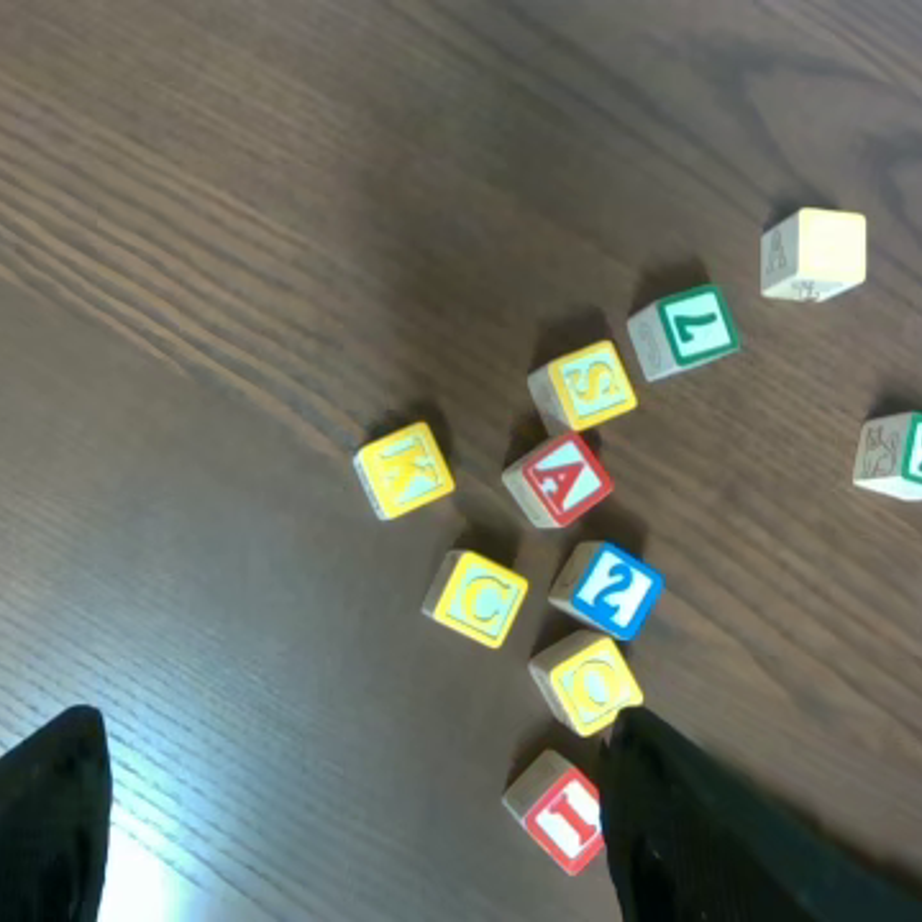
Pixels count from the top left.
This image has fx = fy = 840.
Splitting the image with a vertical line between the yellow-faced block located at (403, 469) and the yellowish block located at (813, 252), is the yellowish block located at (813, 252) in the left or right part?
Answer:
right
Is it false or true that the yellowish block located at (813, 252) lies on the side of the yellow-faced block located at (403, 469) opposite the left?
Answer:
true
